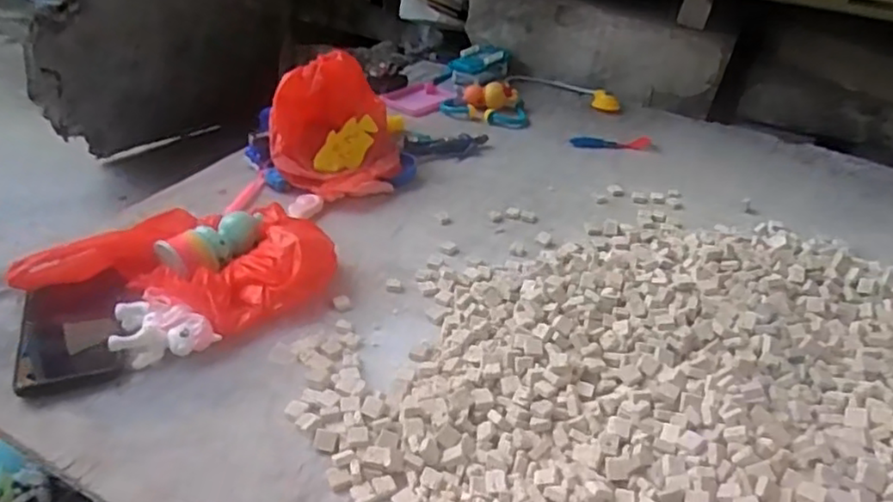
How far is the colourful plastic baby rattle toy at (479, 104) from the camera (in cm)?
109.2
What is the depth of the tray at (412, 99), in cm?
113.9
